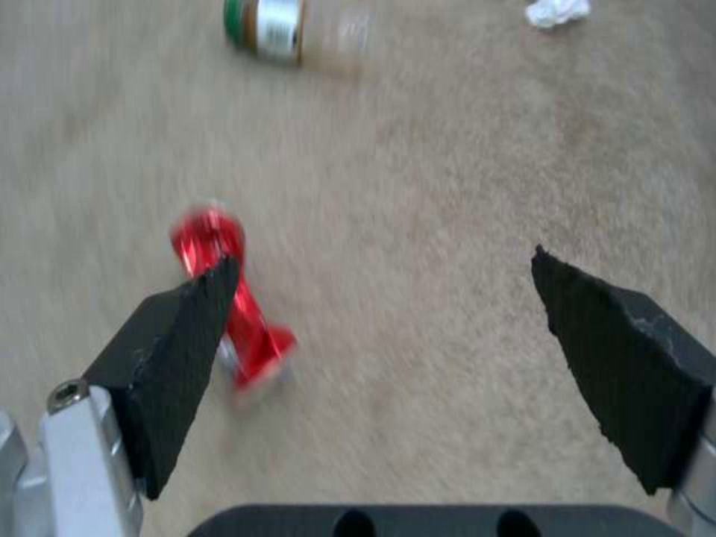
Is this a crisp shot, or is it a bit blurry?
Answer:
Blurry, especially on the left
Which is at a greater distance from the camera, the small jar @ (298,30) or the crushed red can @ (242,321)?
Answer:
The small jar.
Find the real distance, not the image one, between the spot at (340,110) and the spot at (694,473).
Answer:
402 millimetres.
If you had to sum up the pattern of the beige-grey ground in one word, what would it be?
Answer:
Mottled
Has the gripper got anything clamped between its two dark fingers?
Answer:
No, the fingers are wide open and nothing is clamped between them.
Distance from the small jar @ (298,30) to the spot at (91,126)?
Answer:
228 millimetres.
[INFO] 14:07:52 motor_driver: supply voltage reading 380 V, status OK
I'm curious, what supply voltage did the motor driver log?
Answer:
380 V
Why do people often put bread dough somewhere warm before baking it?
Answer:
Warmth helps the yeast work faster so the dough rises.
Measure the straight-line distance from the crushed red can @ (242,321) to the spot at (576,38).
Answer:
610 millimetres.
